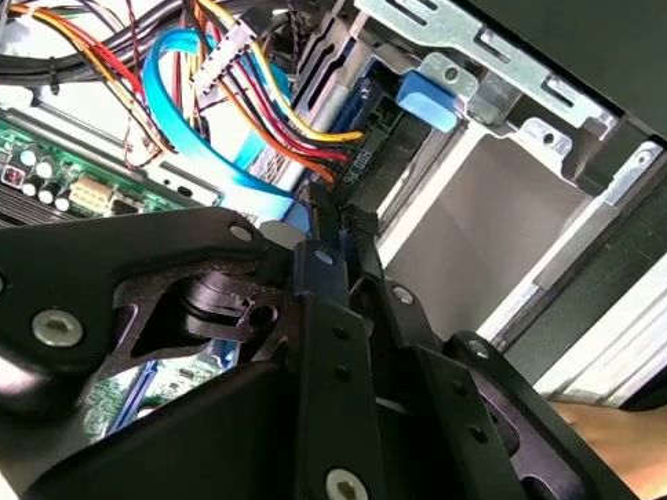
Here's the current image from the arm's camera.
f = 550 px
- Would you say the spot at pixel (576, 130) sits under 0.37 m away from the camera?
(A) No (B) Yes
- B
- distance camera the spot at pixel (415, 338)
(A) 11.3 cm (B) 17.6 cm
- A
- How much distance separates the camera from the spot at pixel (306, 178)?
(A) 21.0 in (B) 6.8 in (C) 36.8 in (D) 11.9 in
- B
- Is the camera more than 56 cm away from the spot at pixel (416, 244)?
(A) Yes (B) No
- B
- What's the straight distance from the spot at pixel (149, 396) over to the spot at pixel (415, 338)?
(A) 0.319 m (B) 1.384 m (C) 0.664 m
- A
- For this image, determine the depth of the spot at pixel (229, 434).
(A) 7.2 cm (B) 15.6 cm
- A
